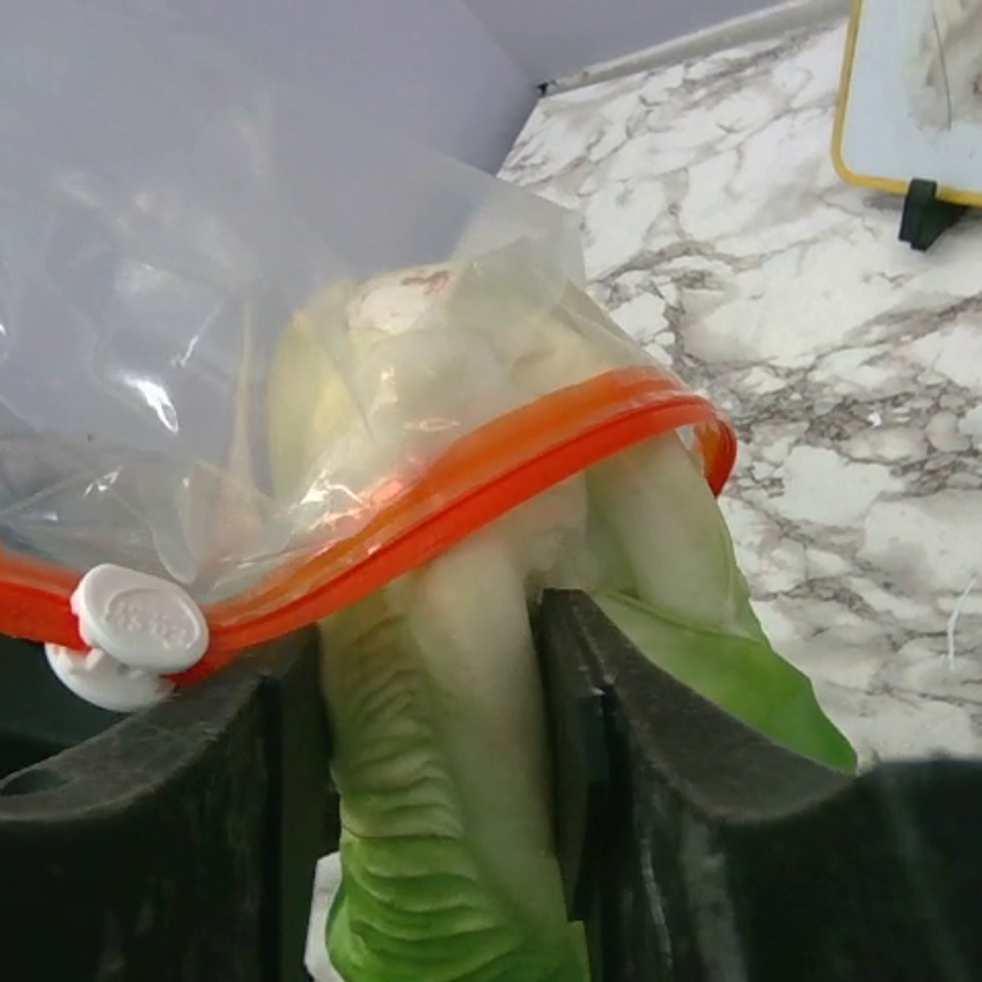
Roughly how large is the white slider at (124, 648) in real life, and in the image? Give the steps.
Actual size ≈ 1.8 cm
Edge pixels: (95, 705), (160, 580)
Size in the image = √((160 − 95)² + (705 − 580)²) = 141 px
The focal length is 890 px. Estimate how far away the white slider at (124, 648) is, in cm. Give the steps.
Distance = focal length × actual size / size in the image = 890 × 1.8 / 141 = 11.4 cm
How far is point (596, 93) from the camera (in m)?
0.778
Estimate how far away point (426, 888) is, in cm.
11.9
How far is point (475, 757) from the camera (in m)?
0.121
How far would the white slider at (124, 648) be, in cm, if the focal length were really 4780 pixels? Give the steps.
Distance = focal length × actual size / size in the image = 4780 × 1.8 / 141 = 61.0 cm
